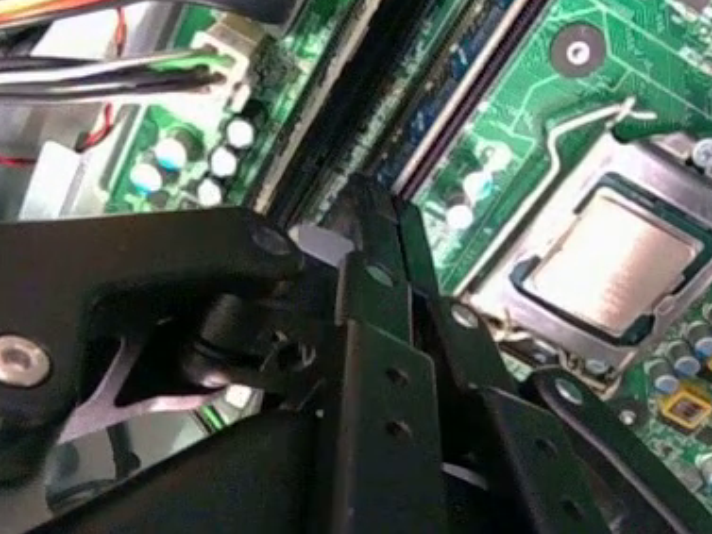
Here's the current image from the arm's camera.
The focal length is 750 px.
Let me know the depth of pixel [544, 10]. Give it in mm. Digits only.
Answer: 163
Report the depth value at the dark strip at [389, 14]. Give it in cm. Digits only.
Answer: 16.1
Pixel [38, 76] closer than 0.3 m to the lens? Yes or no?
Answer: yes
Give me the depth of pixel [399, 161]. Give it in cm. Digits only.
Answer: 17.8
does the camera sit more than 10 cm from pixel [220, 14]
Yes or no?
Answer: yes
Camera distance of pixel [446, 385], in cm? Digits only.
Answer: 11.5
